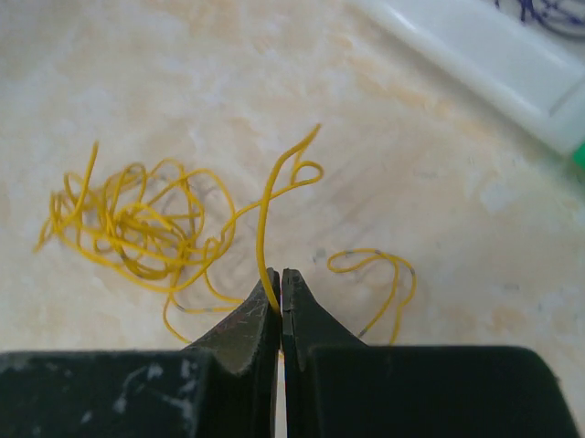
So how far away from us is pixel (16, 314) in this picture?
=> That's 0.207 metres.
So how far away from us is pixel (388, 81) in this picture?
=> That's 0.202 metres.
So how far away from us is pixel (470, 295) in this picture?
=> That's 0.171 metres.
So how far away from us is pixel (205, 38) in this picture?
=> That's 0.229 metres.
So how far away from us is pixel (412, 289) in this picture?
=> That's 0.176 metres.
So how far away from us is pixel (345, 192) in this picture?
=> That's 0.192 metres.
